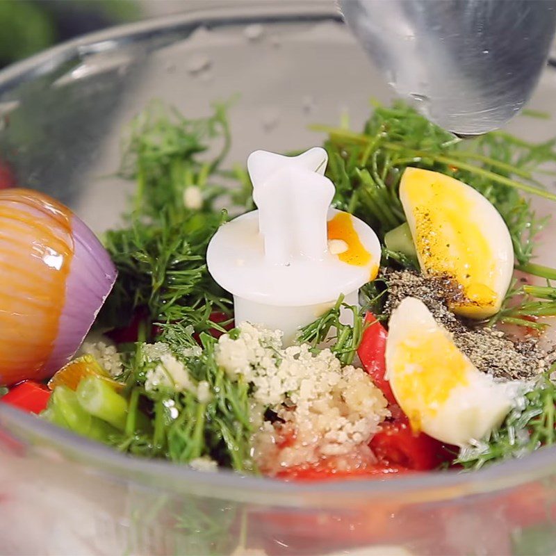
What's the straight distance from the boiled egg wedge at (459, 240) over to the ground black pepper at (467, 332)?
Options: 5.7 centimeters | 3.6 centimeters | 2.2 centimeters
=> 2.2 centimeters
